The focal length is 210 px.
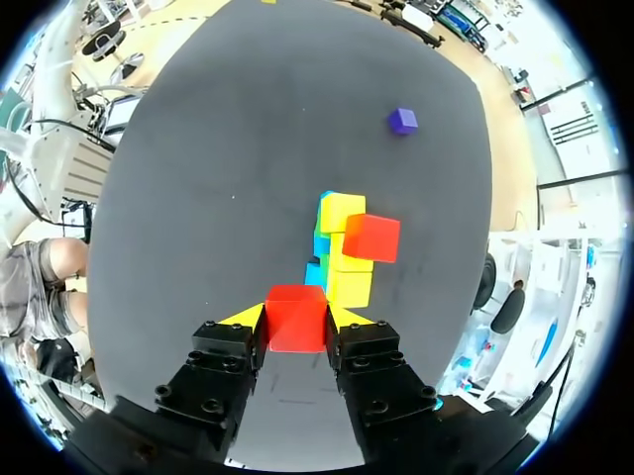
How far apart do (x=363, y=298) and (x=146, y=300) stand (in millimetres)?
270

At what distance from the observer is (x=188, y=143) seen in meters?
0.225

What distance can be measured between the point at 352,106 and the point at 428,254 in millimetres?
240

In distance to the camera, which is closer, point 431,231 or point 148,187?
point 148,187

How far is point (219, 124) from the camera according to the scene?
9.09 inches

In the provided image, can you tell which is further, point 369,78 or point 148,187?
point 369,78

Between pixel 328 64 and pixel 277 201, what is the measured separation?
241 mm

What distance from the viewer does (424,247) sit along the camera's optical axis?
0.863ft

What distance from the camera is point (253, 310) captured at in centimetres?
10.2

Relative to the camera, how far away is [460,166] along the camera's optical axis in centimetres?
27.8

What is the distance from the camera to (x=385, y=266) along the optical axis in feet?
0.836

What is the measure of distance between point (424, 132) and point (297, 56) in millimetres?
237

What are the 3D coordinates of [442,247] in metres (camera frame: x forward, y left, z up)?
(0.268, -0.208, -0.025)

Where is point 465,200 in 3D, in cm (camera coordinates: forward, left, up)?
(27.7, -27.2, 5.2)

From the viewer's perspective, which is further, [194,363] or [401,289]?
[401,289]

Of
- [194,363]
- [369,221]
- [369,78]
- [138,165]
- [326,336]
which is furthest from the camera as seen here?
[369,78]

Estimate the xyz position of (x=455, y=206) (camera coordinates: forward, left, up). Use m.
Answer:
(0.273, -0.242, 0.040)

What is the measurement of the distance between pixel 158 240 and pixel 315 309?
8.76 inches

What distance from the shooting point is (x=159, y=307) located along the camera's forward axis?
0.215 m

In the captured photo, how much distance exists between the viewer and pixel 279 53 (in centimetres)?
24.5

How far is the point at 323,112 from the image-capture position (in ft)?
0.818

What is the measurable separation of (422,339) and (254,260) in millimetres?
283

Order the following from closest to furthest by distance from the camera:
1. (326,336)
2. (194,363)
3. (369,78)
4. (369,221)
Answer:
(194,363), (326,336), (369,221), (369,78)
